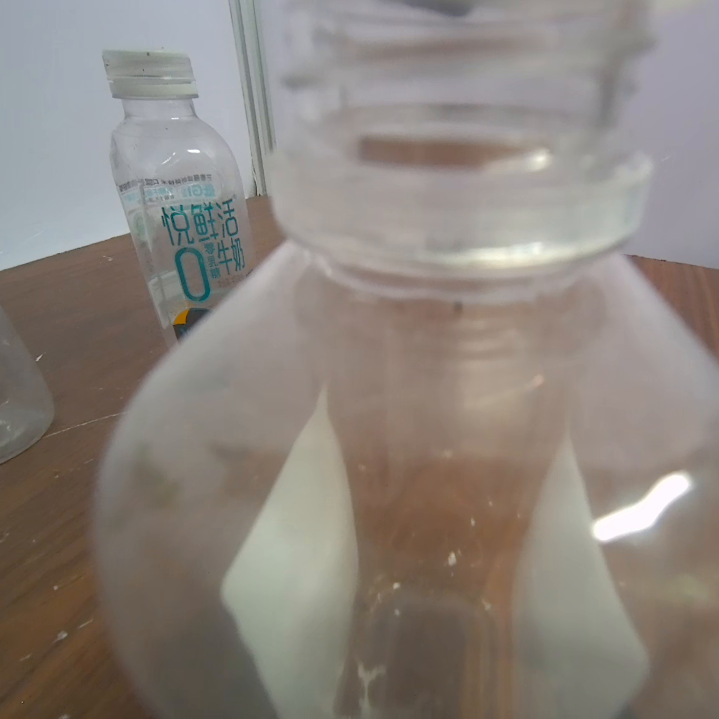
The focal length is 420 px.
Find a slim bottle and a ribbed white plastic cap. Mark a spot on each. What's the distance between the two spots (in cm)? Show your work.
Slim bottle: pixel (176, 175), depth ≈ 22.0 cm
Ribbed white plastic cap: pixel (147, 74), depth ≈ 20.0 cm
Difference across the image ≈ 3.6 cm
Depth difference = 22.0 - 20.0 = 2.0 cm
Straight-line distance = sqrt(difference across the image^2 + depth difference^2) = sqrt(3.6^2 + 2.0^2) = 4.1 cm
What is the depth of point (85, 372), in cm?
28.1
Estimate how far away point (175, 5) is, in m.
0.501
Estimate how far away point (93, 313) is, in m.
0.347
